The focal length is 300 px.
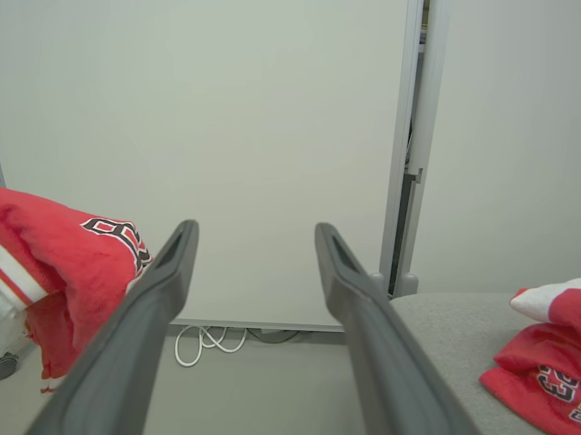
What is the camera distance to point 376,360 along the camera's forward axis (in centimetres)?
6.5

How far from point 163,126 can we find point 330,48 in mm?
396

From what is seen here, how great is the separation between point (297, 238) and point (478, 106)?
477 mm

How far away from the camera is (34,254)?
14.9 centimetres

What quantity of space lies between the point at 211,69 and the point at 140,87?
16.5cm

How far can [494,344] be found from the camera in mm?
367

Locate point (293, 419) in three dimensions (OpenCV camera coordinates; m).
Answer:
(0.005, 0.442, 0.644)

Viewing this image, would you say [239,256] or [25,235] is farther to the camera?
[239,256]

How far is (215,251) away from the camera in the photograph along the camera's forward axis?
2.458ft

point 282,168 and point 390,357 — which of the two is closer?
point 390,357

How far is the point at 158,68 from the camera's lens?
608 millimetres

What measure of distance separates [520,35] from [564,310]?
0.577 m

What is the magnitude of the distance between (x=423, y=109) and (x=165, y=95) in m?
0.556

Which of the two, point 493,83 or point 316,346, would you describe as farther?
point 316,346

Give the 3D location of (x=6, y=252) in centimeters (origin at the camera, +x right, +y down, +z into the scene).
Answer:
(-15.8, 2.0, 14.5)

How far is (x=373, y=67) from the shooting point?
61.8 centimetres

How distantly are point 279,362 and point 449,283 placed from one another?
0.483 m

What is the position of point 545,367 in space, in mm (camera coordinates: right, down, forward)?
(234, 138, 285)

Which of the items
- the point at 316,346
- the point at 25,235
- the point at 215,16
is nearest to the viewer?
the point at 25,235

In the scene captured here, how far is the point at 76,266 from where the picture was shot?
0.149 metres

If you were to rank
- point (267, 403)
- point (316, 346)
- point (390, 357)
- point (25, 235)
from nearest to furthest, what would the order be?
point (390, 357) < point (25, 235) < point (267, 403) < point (316, 346)

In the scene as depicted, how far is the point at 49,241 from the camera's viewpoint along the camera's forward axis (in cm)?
15.0

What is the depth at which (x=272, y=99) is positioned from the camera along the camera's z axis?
0.634 meters
